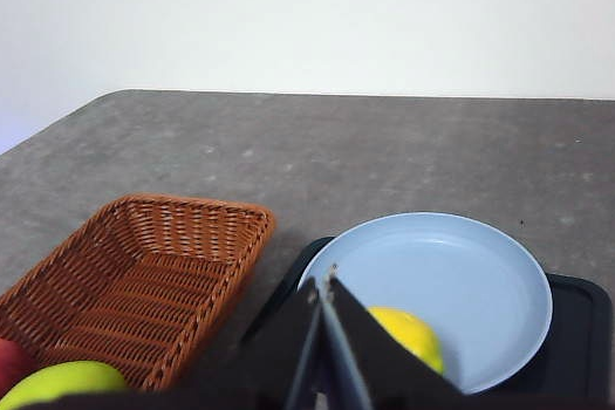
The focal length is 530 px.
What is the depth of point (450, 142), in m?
0.659
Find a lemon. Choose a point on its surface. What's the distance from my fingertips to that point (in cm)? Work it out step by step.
Where the fingertips would meet: pixel (325, 316), depth ≈ 12.3 cm
Lemon: pixel (411, 332), depth ≈ 34.8 cm
Forward = object depth - fingertip depth = 34.8 - 12.3 = 22.5 cm
Right of the fingertips ≈ 5.9 cm
Down from the fingertips ≈ 6.5 cm
Straight-line distance = sqrt(forward^2 + right^2 + down^2) = sqrt(22.5^2 + 5.9^2 + 6.5^2) = 24.2 cm
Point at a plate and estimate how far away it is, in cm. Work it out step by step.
Pixel: (450, 270)
Edge pixels: (355, 226), (537, 348)
Apparent size = sqrt((537 - 355)^2 + (348 - 226)^2) = 219 px
True size ≈ 18.5 cm
Depth = focal length * true size / apparent size = 530 * 18.5 / 219 = 44.8 cm
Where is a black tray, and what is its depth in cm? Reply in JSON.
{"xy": [571, 366], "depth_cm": 36.9}
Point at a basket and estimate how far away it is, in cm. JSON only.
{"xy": [132, 293], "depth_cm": 49.6}
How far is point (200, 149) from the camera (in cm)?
74.8
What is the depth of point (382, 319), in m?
0.356
